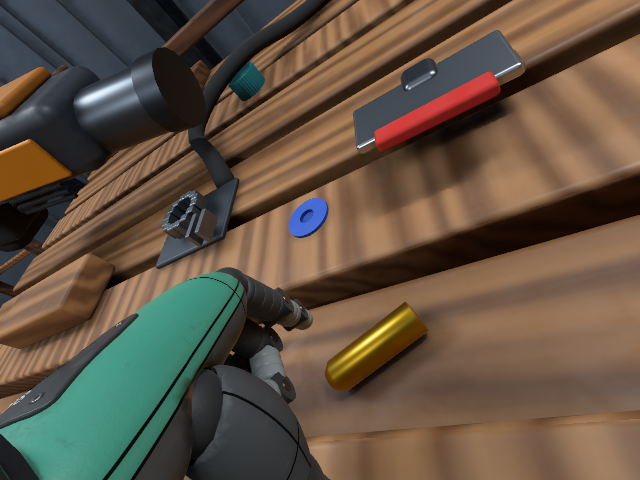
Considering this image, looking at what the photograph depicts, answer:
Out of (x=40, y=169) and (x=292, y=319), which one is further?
(x=40, y=169)

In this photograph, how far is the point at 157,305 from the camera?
0.106 meters

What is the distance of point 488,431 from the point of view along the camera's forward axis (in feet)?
0.486

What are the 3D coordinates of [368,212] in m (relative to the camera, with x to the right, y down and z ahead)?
(0.051, -0.029, 0.352)

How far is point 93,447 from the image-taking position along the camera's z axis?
0.062 metres

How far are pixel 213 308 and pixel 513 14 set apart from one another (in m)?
0.478

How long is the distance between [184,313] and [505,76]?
27.5 cm

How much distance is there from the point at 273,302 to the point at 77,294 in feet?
1.985

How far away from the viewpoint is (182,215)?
0.518 m

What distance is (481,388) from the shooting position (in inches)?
8.27

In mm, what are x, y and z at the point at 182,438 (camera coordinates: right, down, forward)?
(-31, 45, 76)

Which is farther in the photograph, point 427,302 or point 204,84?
point 204,84

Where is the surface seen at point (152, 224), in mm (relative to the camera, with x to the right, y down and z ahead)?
(-348, -32, 699)

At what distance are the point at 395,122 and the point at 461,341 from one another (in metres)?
0.181

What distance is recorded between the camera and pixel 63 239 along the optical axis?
1092mm

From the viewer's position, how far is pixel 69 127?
539 millimetres

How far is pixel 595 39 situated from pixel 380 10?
41.1 centimetres

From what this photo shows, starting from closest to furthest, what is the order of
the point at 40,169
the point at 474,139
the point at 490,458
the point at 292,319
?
the point at 490,458 < the point at 292,319 < the point at 474,139 < the point at 40,169

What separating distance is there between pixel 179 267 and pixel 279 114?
1.079 ft

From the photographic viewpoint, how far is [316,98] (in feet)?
1.885

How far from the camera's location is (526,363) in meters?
0.204

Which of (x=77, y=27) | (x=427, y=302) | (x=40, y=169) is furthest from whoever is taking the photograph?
(x=77, y=27)

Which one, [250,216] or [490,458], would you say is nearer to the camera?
[490,458]
